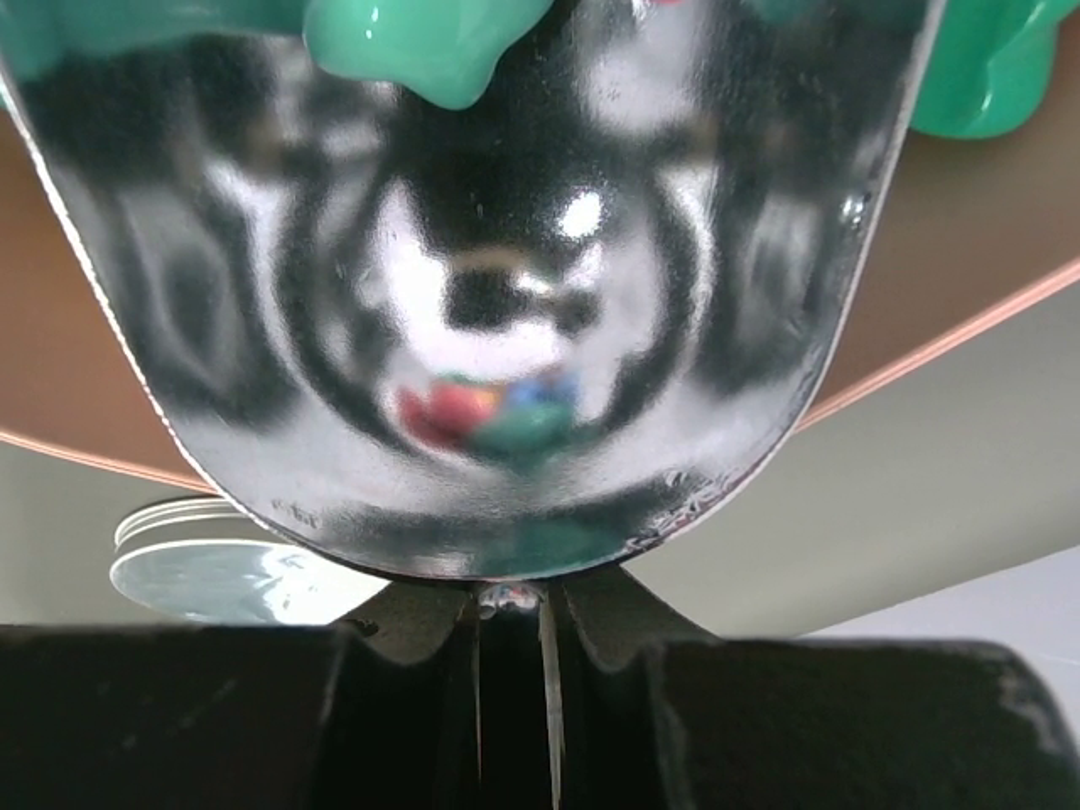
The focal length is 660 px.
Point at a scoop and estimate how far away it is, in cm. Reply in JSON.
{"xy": [496, 338], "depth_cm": 7.6}
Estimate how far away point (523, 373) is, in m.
0.08
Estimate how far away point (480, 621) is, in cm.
7.6
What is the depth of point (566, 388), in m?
0.08
